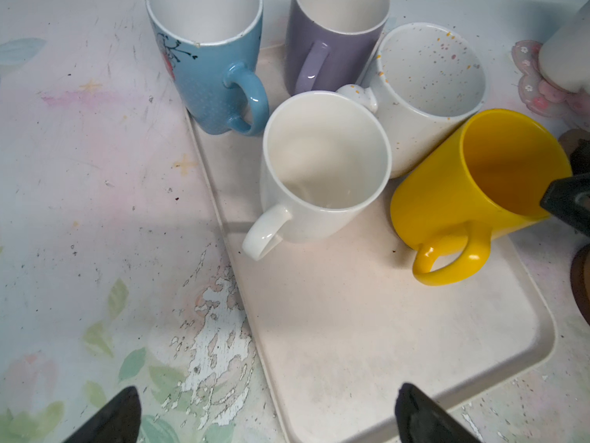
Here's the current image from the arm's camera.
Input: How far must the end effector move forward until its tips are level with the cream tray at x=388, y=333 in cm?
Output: 11.2
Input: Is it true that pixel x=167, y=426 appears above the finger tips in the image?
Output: no
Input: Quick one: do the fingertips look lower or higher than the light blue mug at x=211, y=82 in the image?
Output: lower
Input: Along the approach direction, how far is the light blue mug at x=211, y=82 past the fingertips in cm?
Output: 16.7
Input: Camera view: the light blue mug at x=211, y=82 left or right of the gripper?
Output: left
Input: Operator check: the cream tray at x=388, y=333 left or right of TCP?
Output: right
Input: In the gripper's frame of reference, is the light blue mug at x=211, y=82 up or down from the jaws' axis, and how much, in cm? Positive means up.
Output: 9.7
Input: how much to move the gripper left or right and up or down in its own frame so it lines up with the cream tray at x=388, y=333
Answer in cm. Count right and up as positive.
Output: (10.8, -9.0)
